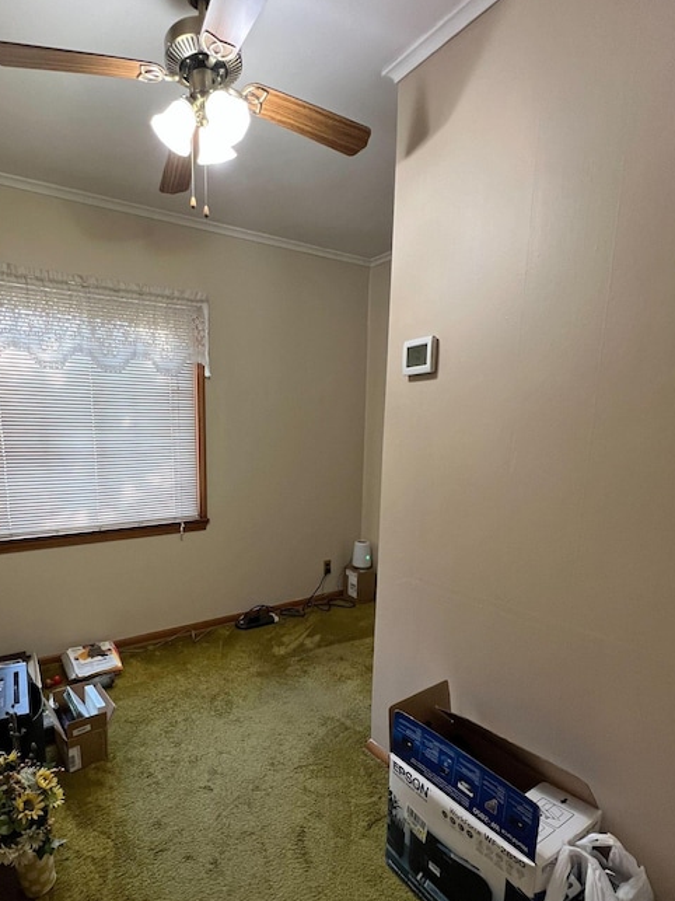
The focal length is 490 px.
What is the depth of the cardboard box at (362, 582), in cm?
386.1
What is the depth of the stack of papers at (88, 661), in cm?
276.4
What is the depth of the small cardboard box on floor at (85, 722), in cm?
205.7
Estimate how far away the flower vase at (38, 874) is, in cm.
148.7
